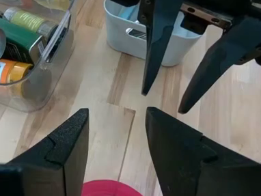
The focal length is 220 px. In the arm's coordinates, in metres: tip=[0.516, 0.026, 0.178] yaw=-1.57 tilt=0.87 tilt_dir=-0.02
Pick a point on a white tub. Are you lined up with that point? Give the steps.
White tub: at (122, 40)
Spot straight below the gripper: (105, 169)
Error right in the picture ≈ 0.027 m
Error up in the picture ≈ 0.172 m
Picture right, in the arm's axes = (cos(yaw), sin(yaw)) = (cos(-1.57), sin(-1.57)) = (0.001, -1.000)
Picture up, in the arm's axes = (-sin(yaw), cos(yaw)) = (1.000, 0.001)
Move = error right · picture right + error up · picture up = 0.027 · (0.001, -1.000) + 0.172 · (1.000, 0.001) = (0.172, -0.027) m
Target = tip + move = (0.516, 0.026) + (0.172, -0.027) = (0.688, -0.001) m
Distance to move = √(0.172² + (-0.027)²) = 0.174 m
Lined up (within 0.02 m)? 0.174 ≥ 0.02, so no
